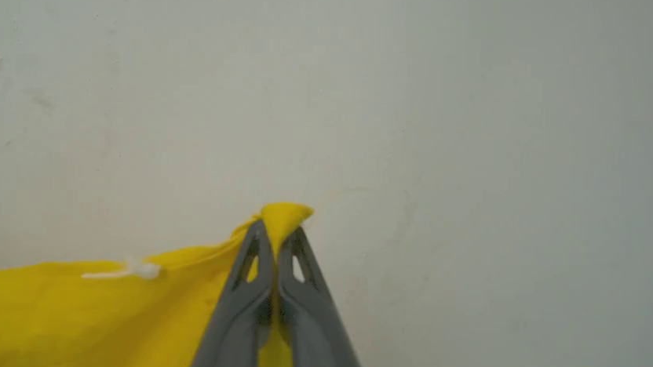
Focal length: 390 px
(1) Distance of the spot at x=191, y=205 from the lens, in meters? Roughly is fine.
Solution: 0.30m
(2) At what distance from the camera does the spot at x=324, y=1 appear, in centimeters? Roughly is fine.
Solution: 29cm
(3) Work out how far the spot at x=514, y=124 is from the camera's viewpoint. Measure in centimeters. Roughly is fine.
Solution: 31cm
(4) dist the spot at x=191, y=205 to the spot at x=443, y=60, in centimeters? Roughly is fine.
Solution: 23cm
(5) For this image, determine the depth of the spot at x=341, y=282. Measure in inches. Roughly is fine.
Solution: 13in
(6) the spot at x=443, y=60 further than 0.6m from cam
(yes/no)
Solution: no
